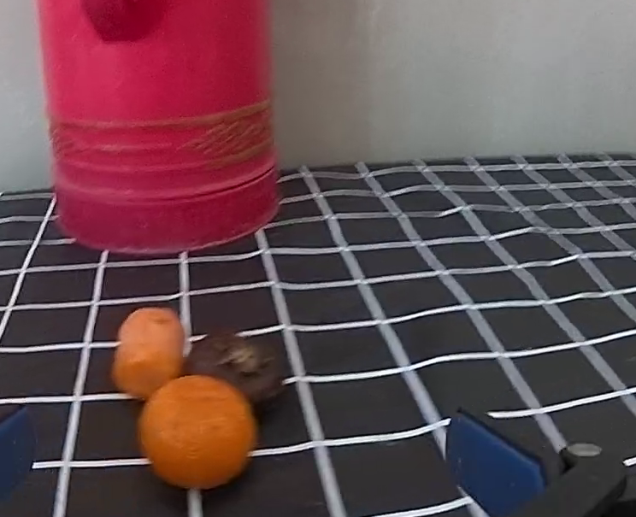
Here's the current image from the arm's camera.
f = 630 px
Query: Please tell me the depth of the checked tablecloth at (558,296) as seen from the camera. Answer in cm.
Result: 32.1cm, roughly.
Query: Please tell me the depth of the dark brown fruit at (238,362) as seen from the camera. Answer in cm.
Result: 22.9cm, roughly.
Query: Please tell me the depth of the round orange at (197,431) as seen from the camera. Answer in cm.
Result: 18.7cm, roughly.
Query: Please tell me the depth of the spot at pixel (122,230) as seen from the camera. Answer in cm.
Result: 34.8cm, roughly.
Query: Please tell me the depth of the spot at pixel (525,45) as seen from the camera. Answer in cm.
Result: 50.6cm, roughly.
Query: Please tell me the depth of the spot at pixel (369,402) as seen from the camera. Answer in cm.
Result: 24.4cm, roughly.
